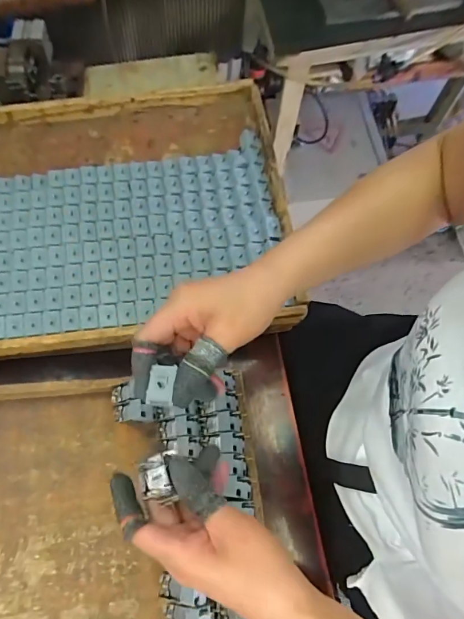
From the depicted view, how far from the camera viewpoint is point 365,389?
44.5 cm

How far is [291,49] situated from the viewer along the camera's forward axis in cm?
71.9

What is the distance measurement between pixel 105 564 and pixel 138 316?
289 millimetres

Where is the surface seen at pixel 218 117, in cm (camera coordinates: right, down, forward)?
(-2.9, -29.1, 65.5)

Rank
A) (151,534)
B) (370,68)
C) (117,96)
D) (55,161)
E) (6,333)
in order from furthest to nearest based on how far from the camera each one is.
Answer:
1. (370,68)
2. (117,96)
3. (55,161)
4. (6,333)
5. (151,534)

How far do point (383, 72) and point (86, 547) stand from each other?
83.6cm

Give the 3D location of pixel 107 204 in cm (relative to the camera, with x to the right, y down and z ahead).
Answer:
(-17.4, -14.0, 53.7)

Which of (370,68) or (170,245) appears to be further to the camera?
(370,68)

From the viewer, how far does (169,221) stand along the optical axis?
1.748ft

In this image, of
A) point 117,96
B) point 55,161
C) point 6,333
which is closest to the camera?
point 6,333

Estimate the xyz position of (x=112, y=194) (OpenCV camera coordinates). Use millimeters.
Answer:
(-169, -154, 545)

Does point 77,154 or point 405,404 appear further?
point 77,154

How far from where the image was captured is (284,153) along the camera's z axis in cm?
97.5

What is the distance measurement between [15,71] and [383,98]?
3.432 ft

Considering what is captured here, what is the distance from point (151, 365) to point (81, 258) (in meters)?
0.259

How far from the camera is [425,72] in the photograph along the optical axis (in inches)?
37.51

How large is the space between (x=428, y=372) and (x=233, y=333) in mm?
132

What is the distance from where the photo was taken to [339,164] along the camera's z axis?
3.997ft

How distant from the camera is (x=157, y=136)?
632 mm

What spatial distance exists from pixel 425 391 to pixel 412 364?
0.026 metres

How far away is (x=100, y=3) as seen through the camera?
743 millimetres

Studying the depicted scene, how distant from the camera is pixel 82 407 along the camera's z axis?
457 mm

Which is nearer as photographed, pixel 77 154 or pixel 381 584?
pixel 381 584
